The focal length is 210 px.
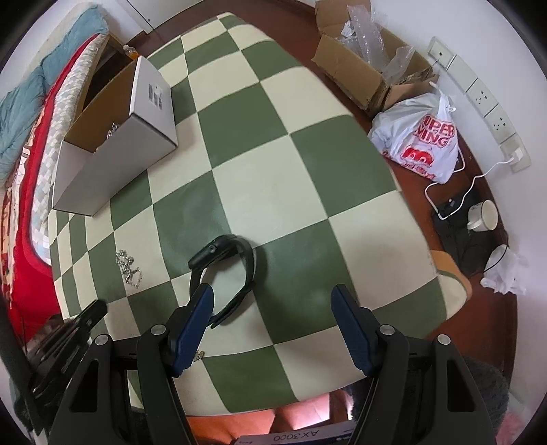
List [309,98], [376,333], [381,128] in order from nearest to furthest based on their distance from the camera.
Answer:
[376,333], [309,98], [381,128]

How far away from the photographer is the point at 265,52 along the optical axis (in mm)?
182

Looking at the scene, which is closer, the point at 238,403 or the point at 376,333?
the point at 376,333

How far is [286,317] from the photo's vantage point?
0.501 ft

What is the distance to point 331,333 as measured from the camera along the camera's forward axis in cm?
14.4

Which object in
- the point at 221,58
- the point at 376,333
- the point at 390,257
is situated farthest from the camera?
the point at 221,58

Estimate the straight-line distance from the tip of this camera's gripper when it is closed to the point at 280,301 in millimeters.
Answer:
31

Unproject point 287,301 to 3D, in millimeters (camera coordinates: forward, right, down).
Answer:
(154, 11, 52)

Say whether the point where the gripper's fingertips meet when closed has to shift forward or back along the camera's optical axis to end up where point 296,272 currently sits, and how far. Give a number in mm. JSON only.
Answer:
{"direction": "forward", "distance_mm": 26}

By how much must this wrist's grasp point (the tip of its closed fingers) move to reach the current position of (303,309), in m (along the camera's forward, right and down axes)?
(0.022, 0.022, 0.021)

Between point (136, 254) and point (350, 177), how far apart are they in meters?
0.218

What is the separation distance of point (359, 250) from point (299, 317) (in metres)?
0.068

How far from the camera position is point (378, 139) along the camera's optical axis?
514mm

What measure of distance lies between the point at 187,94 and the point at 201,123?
6.1 cm

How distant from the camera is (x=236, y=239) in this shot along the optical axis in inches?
5.92

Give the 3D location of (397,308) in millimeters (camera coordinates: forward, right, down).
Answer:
(136, 98, 59)

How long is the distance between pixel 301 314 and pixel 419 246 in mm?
108

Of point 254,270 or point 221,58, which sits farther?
point 221,58

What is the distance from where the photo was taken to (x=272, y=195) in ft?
0.538

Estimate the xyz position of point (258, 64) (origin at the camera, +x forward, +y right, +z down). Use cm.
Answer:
(18.2, -1.6, -18.8)

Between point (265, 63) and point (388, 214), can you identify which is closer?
point (388, 214)

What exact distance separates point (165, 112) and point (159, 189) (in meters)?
0.084

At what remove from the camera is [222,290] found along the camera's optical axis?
0.165 meters

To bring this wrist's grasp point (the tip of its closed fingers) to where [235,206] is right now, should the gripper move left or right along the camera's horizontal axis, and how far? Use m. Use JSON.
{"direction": "left", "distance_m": 0.031}

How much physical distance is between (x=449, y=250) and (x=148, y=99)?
2.464 ft

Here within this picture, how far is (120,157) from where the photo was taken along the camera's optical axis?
0.158 meters

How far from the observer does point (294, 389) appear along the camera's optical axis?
145 mm
